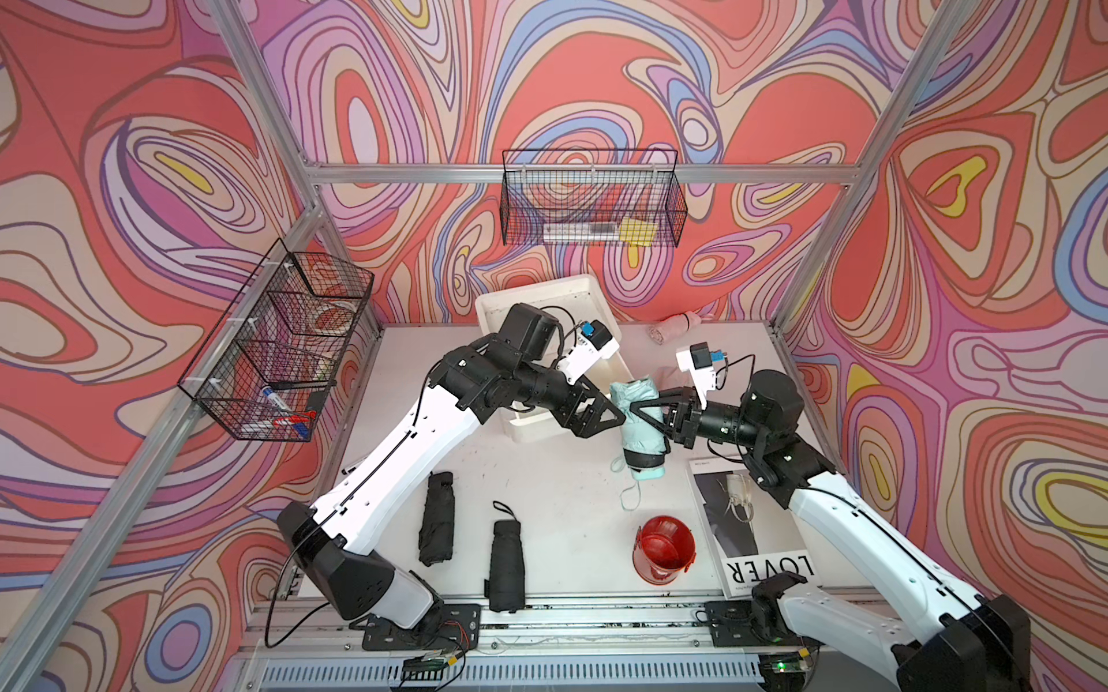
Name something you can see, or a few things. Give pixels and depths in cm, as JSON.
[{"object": "red metal bucket", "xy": [665, 546], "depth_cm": 82.1}]
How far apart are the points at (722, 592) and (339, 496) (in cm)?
70.4
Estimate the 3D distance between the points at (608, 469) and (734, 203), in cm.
68.5
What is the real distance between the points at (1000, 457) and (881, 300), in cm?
35.9
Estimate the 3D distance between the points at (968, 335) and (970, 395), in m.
0.098
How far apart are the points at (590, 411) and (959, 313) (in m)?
0.650
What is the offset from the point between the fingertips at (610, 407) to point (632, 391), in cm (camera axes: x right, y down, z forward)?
3.2, -2.7, -2.0
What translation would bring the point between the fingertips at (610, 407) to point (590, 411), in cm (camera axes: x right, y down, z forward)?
-3.8, -0.5, -9.0
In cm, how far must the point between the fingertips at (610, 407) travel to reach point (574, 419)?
10.1
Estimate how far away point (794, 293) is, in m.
1.163
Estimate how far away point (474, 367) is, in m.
0.499
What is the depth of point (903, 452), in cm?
81.9
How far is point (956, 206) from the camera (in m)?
0.706
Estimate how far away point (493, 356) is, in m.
0.531
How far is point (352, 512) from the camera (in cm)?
41.3
